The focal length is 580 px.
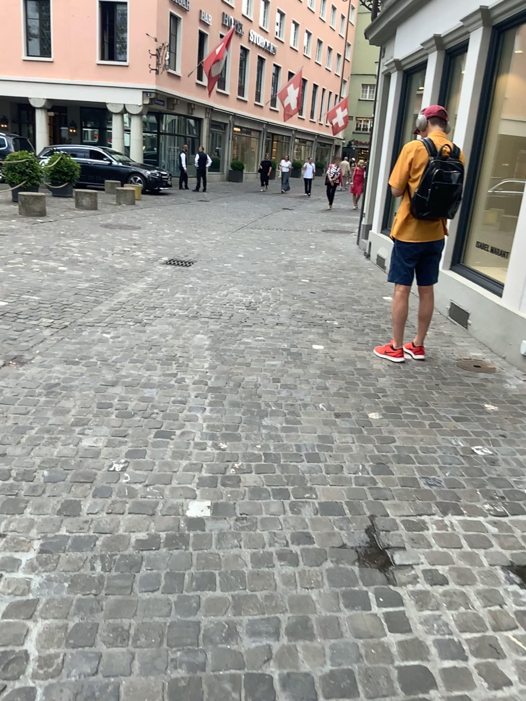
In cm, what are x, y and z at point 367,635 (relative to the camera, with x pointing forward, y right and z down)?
(171, 31, 86)

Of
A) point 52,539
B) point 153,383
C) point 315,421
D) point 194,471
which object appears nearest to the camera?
point 52,539

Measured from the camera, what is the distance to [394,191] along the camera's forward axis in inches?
151

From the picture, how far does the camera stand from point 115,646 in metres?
1.63

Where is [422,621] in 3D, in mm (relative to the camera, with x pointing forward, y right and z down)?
(1770, 485, 845)

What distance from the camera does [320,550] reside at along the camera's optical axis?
2.08m

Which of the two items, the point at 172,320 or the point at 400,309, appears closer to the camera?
the point at 400,309

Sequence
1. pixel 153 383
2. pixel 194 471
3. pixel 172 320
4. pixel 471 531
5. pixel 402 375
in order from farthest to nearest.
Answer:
pixel 172 320 → pixel 402 375 → pixel 153 383 → pixel 194 471 → pixel 471 531

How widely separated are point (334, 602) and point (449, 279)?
11.7 feet

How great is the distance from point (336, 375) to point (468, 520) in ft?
5.37

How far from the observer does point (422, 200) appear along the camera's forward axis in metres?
3.79

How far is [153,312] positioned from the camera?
4996 millimetres

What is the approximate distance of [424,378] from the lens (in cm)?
388

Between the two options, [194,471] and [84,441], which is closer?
[194,471]

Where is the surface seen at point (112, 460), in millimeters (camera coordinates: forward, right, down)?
(2613, -669, 525)

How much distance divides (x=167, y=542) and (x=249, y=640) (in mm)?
534

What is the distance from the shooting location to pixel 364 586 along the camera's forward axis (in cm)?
191

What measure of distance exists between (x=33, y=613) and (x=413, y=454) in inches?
70.7

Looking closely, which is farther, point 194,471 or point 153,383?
point 153,383

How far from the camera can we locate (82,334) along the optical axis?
429 cm

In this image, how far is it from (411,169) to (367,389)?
144 cm

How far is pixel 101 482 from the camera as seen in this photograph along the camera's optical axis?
2441 millimetres

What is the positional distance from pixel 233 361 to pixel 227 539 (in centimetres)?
195
